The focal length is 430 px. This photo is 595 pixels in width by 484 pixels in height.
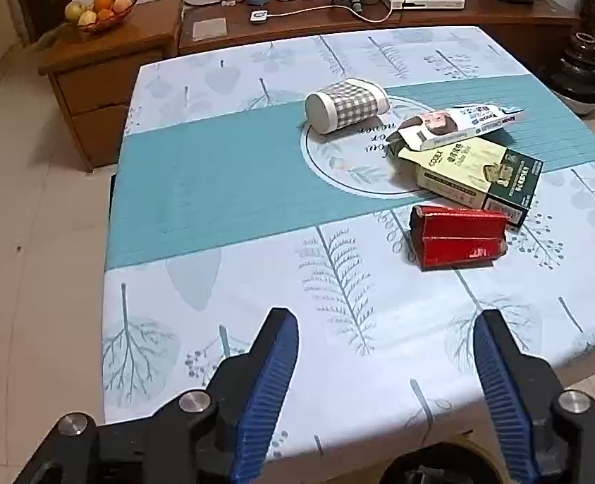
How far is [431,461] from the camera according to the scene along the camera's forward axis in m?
0.751

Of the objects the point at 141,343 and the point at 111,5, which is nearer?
the point at 141,343

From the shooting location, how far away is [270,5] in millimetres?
1692

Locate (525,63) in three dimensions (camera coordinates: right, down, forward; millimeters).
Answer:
(1127, -906, 1844)

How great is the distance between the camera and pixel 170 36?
4.260ft

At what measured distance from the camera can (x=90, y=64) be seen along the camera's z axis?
1.304 metres

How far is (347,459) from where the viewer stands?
1.132ft

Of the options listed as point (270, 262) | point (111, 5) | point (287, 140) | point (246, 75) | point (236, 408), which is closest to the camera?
point (236, 408)

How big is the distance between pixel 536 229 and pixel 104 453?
0.466 m

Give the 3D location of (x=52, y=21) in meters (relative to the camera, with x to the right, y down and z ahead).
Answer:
(-1.998, -1.588, 2.664)

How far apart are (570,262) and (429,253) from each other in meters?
0.160

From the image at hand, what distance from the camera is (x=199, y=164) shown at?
21.07 inches

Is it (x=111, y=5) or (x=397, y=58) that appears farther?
(x=111, y=5)

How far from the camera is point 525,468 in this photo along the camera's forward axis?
6.1cm

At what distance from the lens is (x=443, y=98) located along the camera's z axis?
601 millimetres

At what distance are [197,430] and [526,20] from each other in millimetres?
2204

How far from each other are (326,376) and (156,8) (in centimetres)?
161.1

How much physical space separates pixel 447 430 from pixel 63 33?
181.2 cm

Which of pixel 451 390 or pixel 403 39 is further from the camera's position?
pixel 403 39

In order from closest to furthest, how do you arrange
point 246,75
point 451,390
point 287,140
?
point 451,390 → point 287,140 → point 246,75

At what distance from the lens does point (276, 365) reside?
0.105 metres

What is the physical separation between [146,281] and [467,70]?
59.8 cm

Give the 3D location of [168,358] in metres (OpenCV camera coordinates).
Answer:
(-0.119, 0.104, 0.374)
